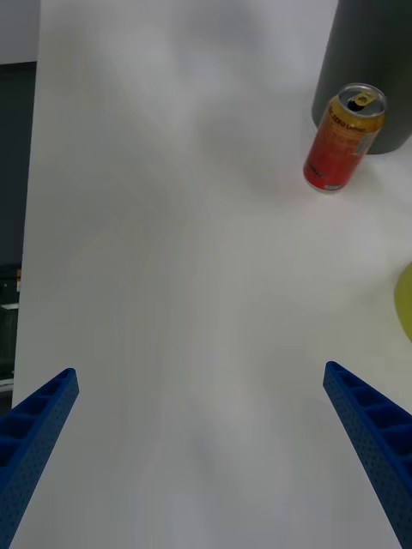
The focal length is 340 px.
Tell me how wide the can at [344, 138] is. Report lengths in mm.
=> Approximately 64 millimeters.
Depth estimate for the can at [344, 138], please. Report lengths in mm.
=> Approximately 379 millimeters.
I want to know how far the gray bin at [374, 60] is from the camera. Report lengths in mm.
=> Approximately 387 millimeters.
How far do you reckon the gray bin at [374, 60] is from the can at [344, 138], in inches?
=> Approximately 4.1 inches.
